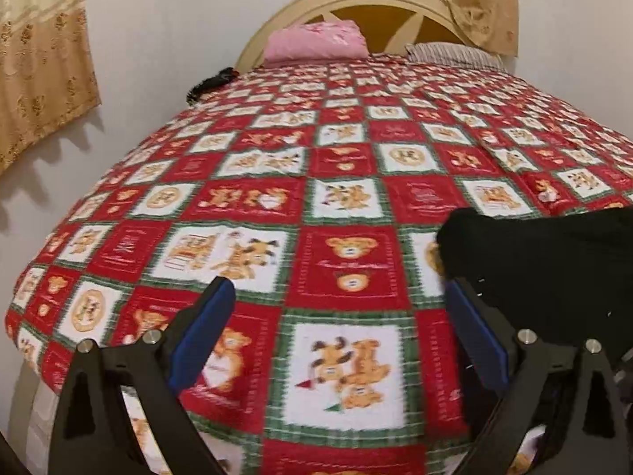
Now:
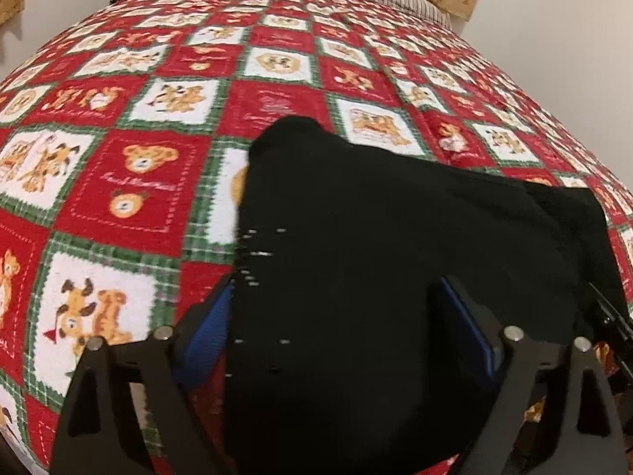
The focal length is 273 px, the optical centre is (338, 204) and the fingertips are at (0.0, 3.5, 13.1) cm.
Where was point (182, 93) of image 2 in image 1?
[348, 192]
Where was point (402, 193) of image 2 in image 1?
[534, 246]
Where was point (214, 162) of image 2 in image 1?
[405, 244]
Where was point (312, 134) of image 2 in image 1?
[473, 220]
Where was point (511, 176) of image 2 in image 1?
[593, 209]
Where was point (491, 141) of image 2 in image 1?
[573, 184]
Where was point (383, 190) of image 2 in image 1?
[524, 246]
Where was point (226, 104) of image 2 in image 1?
[390, 198]
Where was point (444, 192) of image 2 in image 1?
[562, 237]
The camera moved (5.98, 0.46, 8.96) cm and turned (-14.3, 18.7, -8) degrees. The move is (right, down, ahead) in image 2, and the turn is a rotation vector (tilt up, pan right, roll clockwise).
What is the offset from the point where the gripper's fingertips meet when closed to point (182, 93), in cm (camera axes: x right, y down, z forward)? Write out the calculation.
In image 1: (348, 192)
Lens distortion: too large to triangulate
Estimated depth: about 20.4 cm
Right of the camera: about -14.2 cm
Down from the camera: about -10.1 cm
Offset = (right, down, depth) - fingertips = (-14.2, -10.1, 20.4) - (0.0, 3.5, 13.1) = (-14.2, -13.6, 7.3) cm
Between the fingers? no
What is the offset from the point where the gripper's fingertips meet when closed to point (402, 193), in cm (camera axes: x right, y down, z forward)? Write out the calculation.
In image 1: (534, 246)
Lens distortion: too large to triangulate
Estimated depth: about 14.2 cm
Right of the camera = (x - centre x) * depth / focal length = (402 - 338) * 14.2 / 273 = 3.3 cm
Down from the camera = (y - centre y) * depth / focal length = (193 - 204) * 14.2 / 273 = -0.6 cm
Offset = (right, down, depth) - fingertips = (3.3, -0.6, 14.2) - (0.0, 3.5, 13.1) = (3.3, -4.1, 1.1) cm
Between the fingers? no
